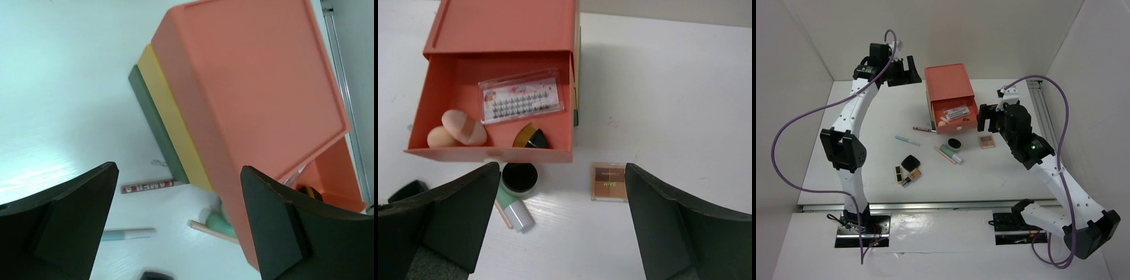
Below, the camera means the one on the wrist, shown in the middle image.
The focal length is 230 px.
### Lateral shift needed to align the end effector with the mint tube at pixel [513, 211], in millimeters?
90 millimeters to the left to line up with the mint tube at pixel [513, 211].

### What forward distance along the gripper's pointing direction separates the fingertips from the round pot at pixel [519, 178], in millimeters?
121 millimeters or so.

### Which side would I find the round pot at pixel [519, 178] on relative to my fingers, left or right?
Hmm, left.

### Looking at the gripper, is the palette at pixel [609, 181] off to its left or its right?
Should be right.

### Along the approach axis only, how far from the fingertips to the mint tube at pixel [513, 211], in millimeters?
It's 74 millimeters.

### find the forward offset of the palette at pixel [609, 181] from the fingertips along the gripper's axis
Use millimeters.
About 126 millimeters.

